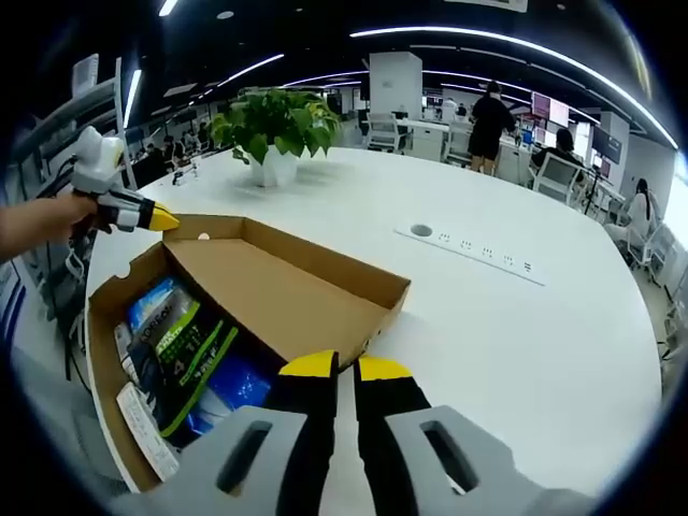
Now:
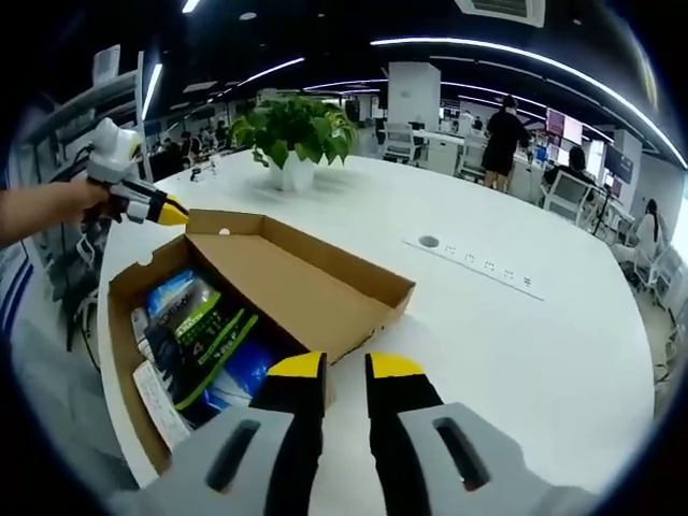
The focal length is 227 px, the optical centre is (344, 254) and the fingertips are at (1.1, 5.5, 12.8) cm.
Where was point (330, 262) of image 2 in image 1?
[316, 263]
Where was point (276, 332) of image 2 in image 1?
[257, 346]
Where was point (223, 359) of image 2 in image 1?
[204, 379]
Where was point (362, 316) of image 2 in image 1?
[354, 319]
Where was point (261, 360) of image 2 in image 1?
[247, 376]
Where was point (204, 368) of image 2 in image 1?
[186, 389]
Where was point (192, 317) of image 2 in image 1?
[172, 332]
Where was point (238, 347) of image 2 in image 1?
[219, 365]
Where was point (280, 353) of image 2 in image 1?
[264, 367]
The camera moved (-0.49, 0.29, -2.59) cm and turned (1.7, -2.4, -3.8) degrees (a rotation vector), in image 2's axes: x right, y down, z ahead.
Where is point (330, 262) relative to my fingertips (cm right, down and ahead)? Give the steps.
Match in image 1: (316, 263)
Lens distortion: small
With the camera's turn undone = (316, 263) rotated by (-1.7, 2.4, 3.8) degrees = (325, 268)
Parallax in y = 268 - 262 = 6 px, too small to triangulate
Estimated depth ≈ 32.1 cm
Right of the camera = (x - centre x) · depth / focal length = (330 - 344) · 32.1 / 227 = -2.0 cm
Down from the camera = (y - centre y) · depth / focal length = (262 - 254) · 32.1 / 227 = 1.1 cm
From the fingertips = (right, down, depth) - fingertips = (-2.0, 1.1, 32.1) - (1.1, 5.5, 12.8) = (-3.1, -4.4, 19.3) cm
Would closing now pinch that exact spot? no
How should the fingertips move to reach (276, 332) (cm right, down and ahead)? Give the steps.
Match in image 1: (257, 346)
Lens distortion: too large to triangulate
Estimated depth ≈ 16.9 cm
Right of the camera ≈ -5.5 cm
Down from the camera ≈ 6.3 cm
From the fingertips = (right, down, depth) - fingertips = (-5.5, 6.3, 16.9) - (1.1, 5.5, 12.8) = (-6.6, 0.8, 4.1) cm
Would closing now pinch that exact spot? no
